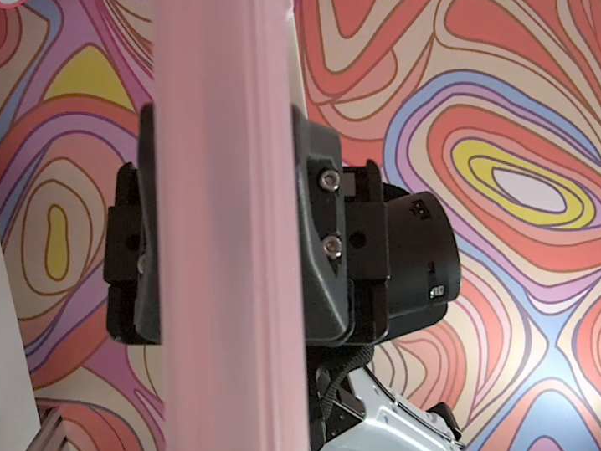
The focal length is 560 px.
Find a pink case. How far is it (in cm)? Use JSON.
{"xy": [223, 187], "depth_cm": 7.1}
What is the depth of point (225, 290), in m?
0.070
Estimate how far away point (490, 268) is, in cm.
81.8
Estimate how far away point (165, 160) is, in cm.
7.2
